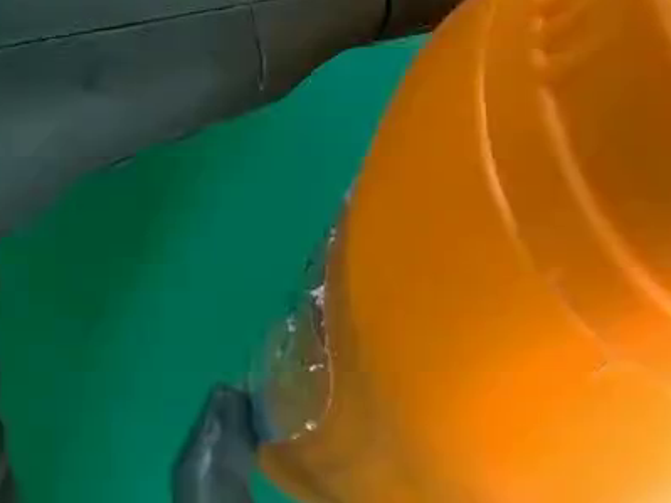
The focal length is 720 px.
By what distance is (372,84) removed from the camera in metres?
0.524

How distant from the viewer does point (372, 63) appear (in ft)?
1.714

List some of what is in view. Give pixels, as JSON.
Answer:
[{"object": "bottle", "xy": [636, 229]}]

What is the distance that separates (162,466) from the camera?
0.412 m

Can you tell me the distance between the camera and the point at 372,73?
52.3 centimetres

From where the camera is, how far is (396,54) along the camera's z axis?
541 mm

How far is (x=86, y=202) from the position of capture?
0.368 m

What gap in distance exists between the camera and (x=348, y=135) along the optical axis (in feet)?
1.670

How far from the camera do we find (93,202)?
37.1 centimetres
